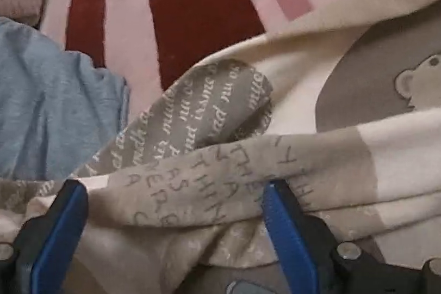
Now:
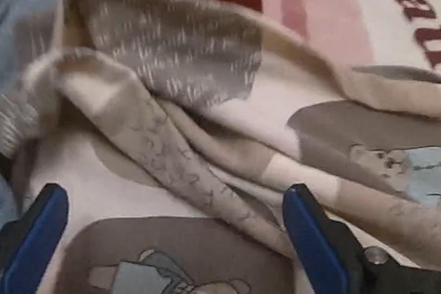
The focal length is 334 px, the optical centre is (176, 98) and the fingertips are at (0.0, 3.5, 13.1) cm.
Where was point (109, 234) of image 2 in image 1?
[197, 283]
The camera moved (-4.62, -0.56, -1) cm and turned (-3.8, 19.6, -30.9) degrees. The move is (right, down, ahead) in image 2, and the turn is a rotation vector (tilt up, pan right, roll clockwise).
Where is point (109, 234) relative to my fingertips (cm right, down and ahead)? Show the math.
Match in image 1: (197, 283)
Lens distortion: large, but it has little effect on this depth
With the camera's turn undone = (197, 283) rotated by (3.8, -19.6, 30.9) degrees = (-13, 223)
Parallax in x = -13 - 109 = -122 px
Pixels from centre = -13 - 176 = -189 px
Depth = (focal length * move right - pixels from centre * move ahead) / parallax = (334 * (-4.62) - (-189) * (-1)) / (-122) = (-1543.08 - 189) / (-122) = -1732.08 / (-122) = 14.2 cm
Right of the camera: about -3.1 cm
Down from the camera: about 6.2 cm
From the fingertips = (right, down, depth) - fingertips = (-3.1, 6.2, 14.2) - (0.0, 3.5, 13.1) = (-3.1, 2.7, 1.1) cm
Between the fingers? no
